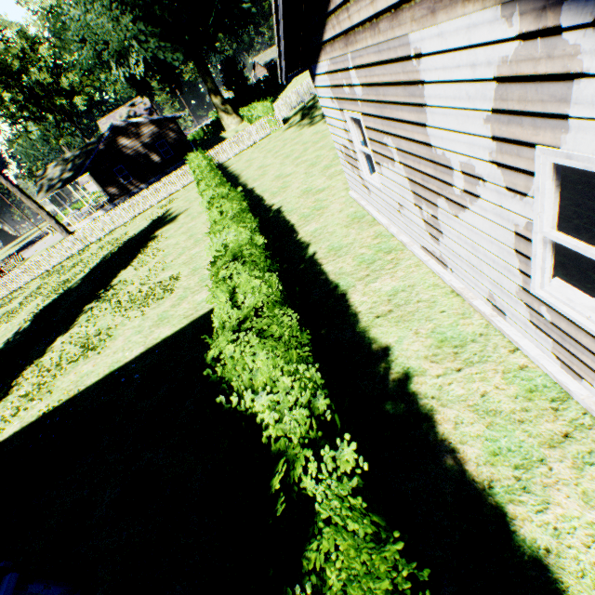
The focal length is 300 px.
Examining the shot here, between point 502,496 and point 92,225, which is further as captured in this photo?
point 92,225

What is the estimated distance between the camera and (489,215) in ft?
10.8

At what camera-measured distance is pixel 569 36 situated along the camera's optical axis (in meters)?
1.76

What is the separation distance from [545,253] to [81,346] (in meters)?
12.4

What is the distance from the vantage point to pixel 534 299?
325cm

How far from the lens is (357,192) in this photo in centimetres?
875

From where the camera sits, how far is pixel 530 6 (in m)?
1.88

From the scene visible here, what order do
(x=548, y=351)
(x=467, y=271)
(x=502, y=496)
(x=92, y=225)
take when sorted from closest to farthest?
(x=502, y=496) → (x=548, y=351) → (x=467, y=271) → (x=92, y=225)

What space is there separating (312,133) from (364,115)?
15.0 meters

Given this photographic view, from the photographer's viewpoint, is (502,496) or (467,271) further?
(467,271)

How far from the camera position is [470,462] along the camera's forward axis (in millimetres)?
3279

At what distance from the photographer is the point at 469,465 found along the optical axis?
10.7 feet

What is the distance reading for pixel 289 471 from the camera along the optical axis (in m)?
2.31

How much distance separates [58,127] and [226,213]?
51.3m

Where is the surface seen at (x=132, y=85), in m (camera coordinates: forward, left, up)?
(36.38, 20.18, 25.97)

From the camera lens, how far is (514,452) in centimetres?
318

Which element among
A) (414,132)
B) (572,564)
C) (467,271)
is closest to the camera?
(572,564)

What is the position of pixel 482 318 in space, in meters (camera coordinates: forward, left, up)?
(4.47, -2.77, -0.31)

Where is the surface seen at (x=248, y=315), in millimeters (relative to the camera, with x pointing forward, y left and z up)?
(4254, 698, -259)

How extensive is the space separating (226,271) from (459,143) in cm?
402

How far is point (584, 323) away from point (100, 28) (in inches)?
1707

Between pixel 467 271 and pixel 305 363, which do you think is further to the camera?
pixel 467 271

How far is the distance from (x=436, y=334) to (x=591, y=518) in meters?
2.46
